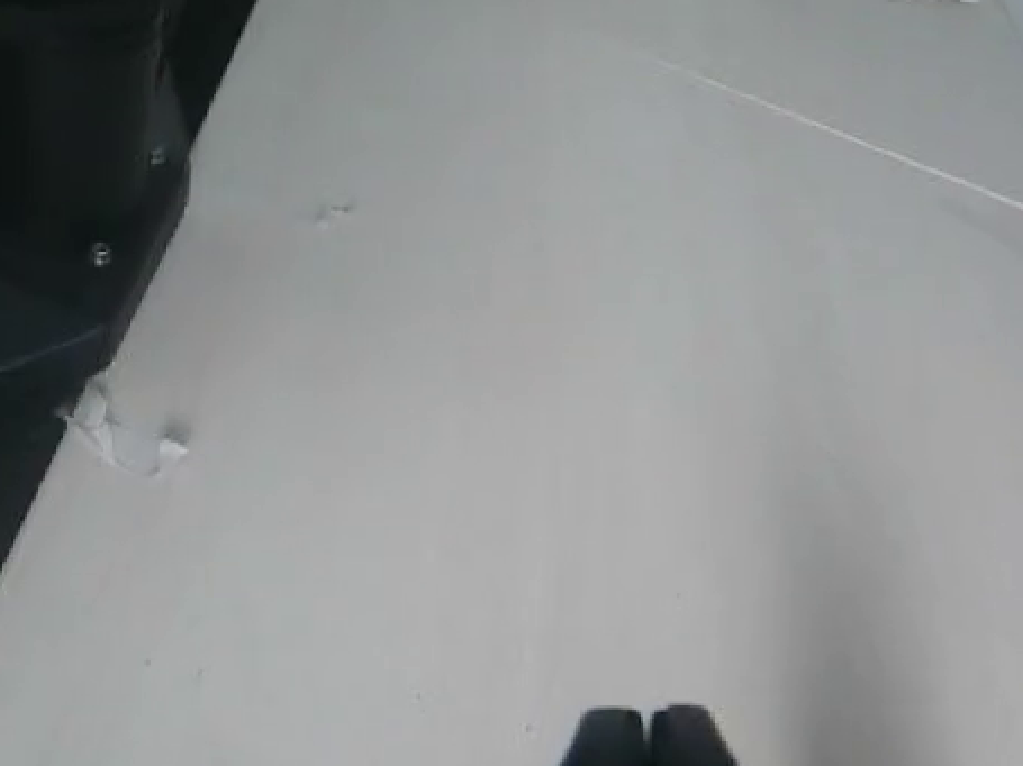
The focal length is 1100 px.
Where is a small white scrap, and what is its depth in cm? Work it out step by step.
Position in the image: (138, 452)
Edges: (76, 403), (167, 468)
Apparent size = √((167 − 76)² + (468 − 403)²) = 112 px
Real size ≈ 4.2 cm
Depth = focal length × real size / apparent size = 1100 × 4.2 / 112 = 41.2 cm
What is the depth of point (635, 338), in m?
0.597
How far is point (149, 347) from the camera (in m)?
0.458
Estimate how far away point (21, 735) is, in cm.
34.2
